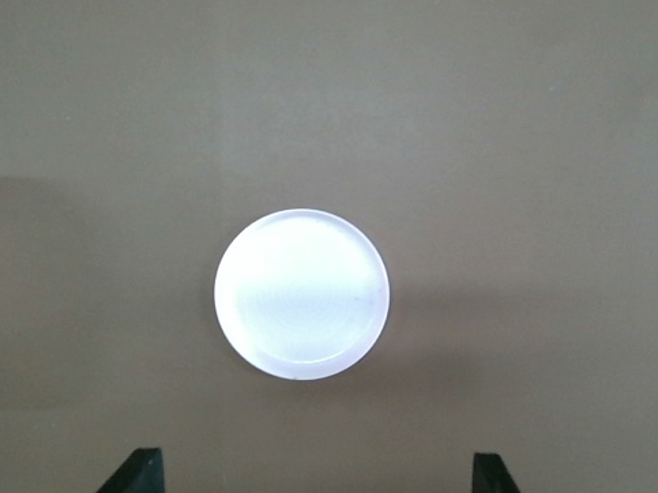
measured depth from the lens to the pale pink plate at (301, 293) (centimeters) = 57.6
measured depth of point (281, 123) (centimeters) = 56.4
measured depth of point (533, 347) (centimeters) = 57.8
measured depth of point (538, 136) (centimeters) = 55.7
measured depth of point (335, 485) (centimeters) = 59.9
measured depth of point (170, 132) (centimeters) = 56.9
